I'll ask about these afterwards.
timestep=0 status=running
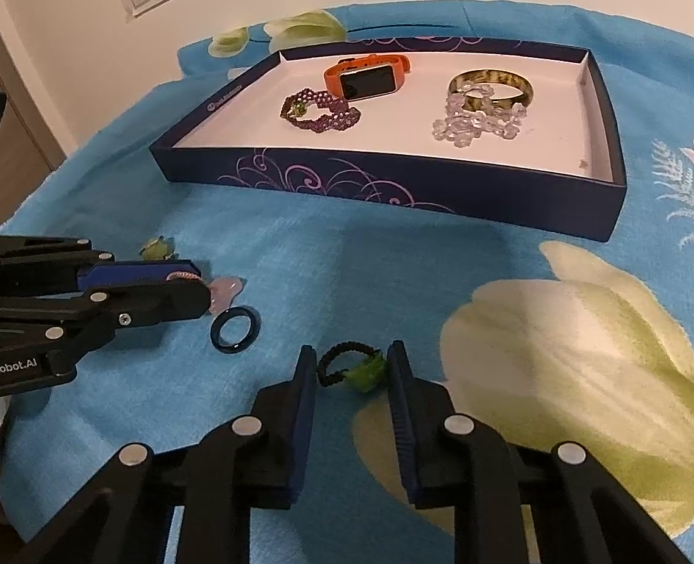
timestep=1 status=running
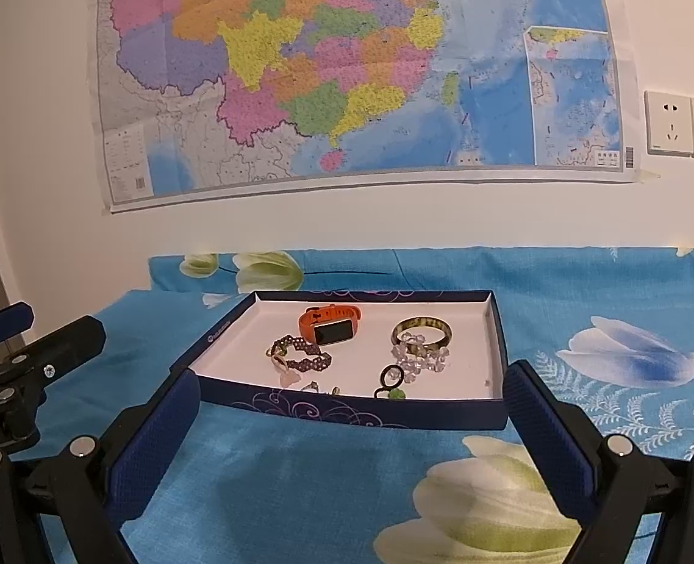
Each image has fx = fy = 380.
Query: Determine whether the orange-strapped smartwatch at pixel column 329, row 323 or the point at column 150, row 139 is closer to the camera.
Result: The orange-strapped smartwatch at pixel column 329, row 323.
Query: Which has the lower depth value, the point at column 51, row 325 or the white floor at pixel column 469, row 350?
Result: The white floor at pixel column 469, row 350.
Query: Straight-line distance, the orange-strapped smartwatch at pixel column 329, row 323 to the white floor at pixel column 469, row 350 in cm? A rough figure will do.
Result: 15 centimeters.
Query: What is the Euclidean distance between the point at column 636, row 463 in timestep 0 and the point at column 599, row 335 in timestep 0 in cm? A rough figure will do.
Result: 5 centimeters.
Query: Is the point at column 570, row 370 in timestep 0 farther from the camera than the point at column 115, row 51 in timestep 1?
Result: No.
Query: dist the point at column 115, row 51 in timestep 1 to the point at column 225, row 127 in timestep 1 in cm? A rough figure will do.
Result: 33 centimeters.
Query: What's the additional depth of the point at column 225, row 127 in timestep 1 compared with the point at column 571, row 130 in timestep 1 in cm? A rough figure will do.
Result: 13 centimeters.
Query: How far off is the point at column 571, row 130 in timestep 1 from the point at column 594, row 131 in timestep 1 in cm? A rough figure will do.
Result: 3 centimeters.
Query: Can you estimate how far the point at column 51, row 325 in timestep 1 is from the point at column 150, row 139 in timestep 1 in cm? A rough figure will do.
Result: 83 centimeters.
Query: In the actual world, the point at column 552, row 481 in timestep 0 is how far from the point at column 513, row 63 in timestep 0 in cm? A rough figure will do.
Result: 29 centimeters.
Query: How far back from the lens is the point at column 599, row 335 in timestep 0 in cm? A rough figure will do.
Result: 11 centimeters.
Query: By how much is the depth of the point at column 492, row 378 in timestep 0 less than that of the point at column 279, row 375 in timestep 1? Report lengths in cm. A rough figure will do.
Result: 23 centimeters.
